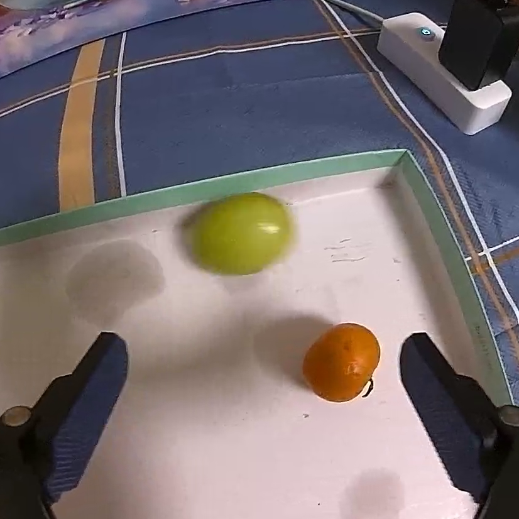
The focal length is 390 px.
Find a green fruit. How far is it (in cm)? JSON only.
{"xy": [241, 232], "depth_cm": 18.0}
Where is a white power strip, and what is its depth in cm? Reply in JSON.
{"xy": [445, 72], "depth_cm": 23.9}
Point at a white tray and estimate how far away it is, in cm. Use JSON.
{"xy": [200, 462], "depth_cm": 15.5}
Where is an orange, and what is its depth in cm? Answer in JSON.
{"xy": [342, 362], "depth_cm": 14.5}
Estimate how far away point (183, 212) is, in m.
0.210
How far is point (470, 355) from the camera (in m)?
0.163
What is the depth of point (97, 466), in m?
0.153
